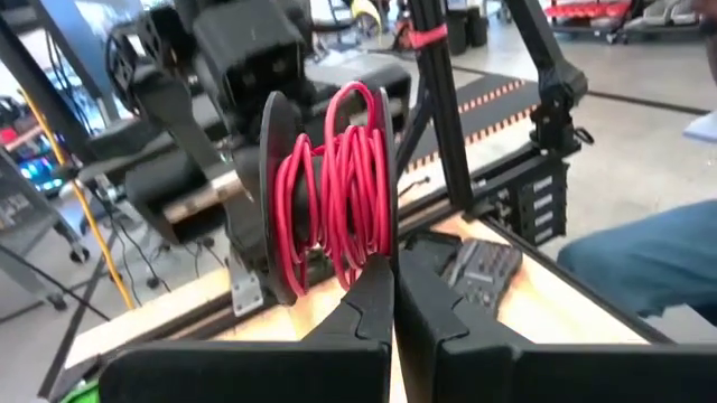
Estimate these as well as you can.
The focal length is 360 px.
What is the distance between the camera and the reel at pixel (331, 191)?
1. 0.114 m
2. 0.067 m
1
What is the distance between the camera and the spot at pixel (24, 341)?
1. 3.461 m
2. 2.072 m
2
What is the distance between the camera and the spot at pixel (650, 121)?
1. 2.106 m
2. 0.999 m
1
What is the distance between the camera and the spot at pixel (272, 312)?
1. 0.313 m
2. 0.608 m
2
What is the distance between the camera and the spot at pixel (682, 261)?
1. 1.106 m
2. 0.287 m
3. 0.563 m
3
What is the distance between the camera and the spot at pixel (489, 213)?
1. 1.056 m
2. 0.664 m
2
